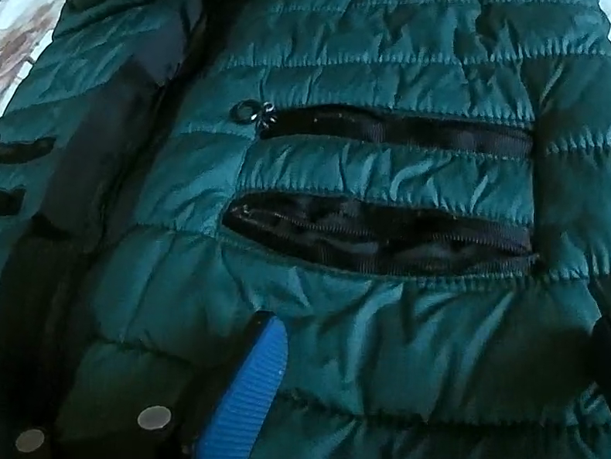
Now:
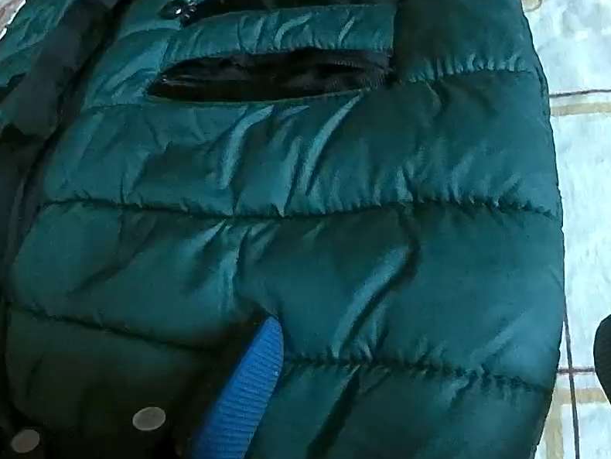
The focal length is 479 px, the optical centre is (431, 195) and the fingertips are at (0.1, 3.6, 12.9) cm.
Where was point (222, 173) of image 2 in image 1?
[346, 364]
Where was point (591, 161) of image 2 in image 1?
out of view
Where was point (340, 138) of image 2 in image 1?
[496, 346]
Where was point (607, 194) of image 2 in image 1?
out of view
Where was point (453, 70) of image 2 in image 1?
[610, 270]
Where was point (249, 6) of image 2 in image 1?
[350, 134]
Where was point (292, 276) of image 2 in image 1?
out of view
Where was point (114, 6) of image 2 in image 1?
[165, 84]
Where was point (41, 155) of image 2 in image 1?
[84, 265]
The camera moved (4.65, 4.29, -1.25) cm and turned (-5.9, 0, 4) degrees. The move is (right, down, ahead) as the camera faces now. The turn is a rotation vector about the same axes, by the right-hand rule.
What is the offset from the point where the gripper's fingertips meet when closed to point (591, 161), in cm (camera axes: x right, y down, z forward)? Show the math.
Match in image 1: out of view, so can't triangulate
Depth by eye ≈ 15.3 cm
Right of the camera ≈ 5.3 cm
Down from the camera ≈ -1.1 cm
From the fingertips = (right, down, depth) − fingertips = (5.3, -1.1, 15.3) − (0.1, 3.6, 12.9) = (5.2, -4.7, 2.4) cm
Between the fingers? no
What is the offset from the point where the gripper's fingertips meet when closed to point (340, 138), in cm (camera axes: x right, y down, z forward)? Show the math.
Match in image 1: (496, 346)
Lens distortion: small
Corrected for the turn = (496, 346) rotated by (5.9, 0, -4) degrees = (503, 289)
Disparity in x = 503 − 340 = 163 px
Pixels from centre = 503 − 431 = 72 px
Depth = (focal length × move right − pixels from centre × move ahead) ÷ disparity = (479 × 4.65 − 72 × (-1.25)) ÷ 163 = (2227.35 − (-90)) ÷ 163 = 2317.35 ÷ 163 = 14.2 cm
Right of the camera = (x − centre x) × depth ÷ focal length = (340 − 431) × 14.2 ÷ 479 = -2.7 cm
Down from the camera = (y − centre y) × depth ÷ focal length = (138 − 195) × 14.2 ÷ 479 = -1.7 cm
From the fingertips = (right, down, depth) − fingertips = (-2.7, -1.7, 14.2) − (0.1, 3.6, 12.9) = (-2.8, -5.3, 1.3) cm
Between the fingers? no
